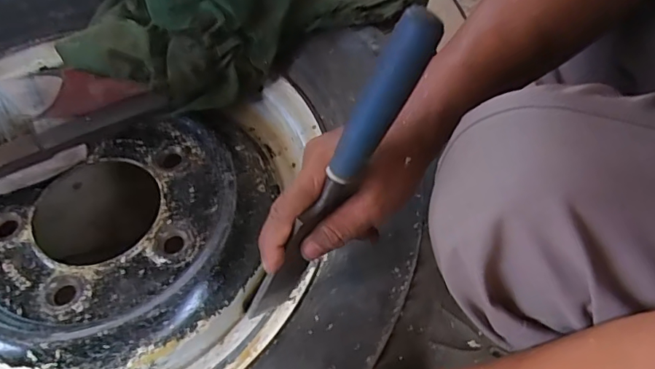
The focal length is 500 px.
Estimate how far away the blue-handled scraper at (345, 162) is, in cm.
31.3
